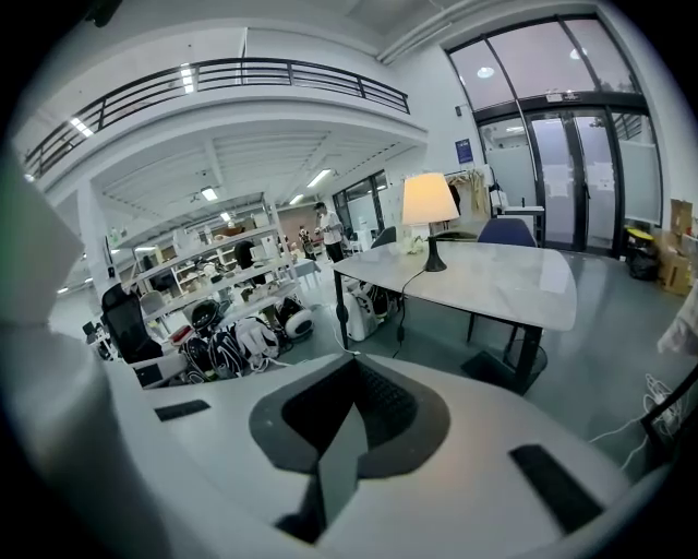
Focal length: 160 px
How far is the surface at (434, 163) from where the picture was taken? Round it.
I'd say 290 centimeters.

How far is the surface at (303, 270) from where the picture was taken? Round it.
I'd say 279 centimeters.

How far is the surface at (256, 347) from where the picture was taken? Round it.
I'd say 125 centimeters.

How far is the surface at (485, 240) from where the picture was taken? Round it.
I'd say 105 centimeters.

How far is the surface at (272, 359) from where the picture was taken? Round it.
I'd say 132 centimeters.

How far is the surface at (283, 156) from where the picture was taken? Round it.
I'd say 275 centimeters.

